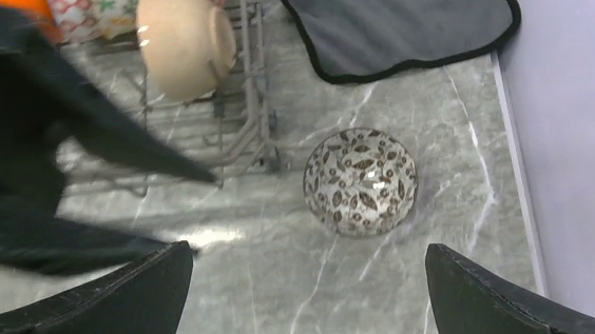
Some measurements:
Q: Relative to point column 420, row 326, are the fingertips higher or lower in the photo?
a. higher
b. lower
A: a
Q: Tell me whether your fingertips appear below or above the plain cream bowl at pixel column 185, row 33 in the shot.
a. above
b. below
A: b
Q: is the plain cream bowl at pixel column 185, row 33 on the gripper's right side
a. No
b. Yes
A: a
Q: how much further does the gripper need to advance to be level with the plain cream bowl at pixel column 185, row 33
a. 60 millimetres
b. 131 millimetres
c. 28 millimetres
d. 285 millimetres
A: d
